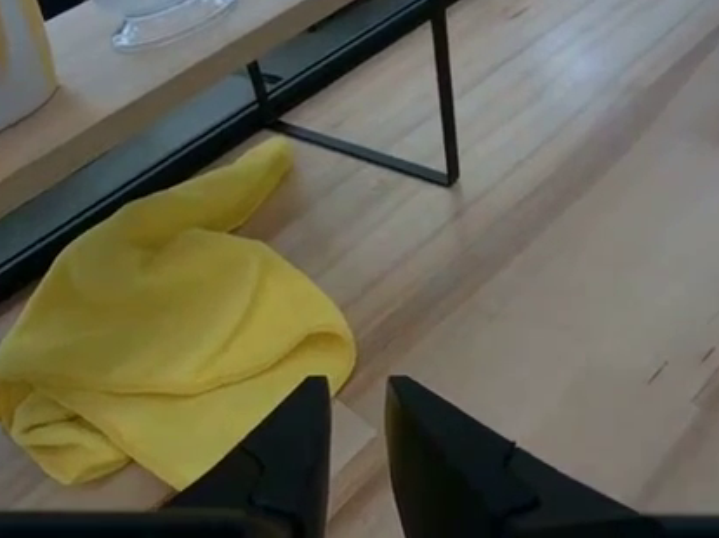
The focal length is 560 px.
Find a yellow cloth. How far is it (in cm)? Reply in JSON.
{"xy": [174, 330], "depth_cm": 29.9}
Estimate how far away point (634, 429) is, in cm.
22.2
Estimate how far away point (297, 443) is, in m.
0.075
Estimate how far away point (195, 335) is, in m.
0.295
